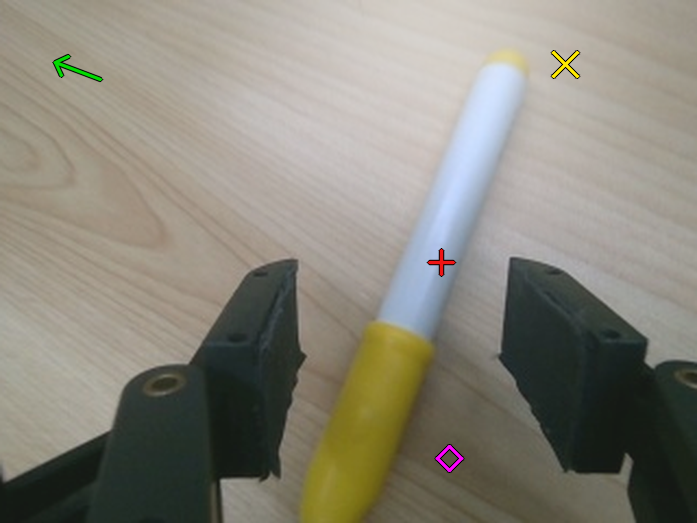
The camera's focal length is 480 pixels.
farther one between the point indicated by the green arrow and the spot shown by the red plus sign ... point indicated by the green arrow
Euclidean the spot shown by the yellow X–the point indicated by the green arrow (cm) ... 16.8
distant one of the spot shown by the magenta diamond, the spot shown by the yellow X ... spot shown by the yellow X
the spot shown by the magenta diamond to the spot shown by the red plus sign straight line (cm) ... 4.7
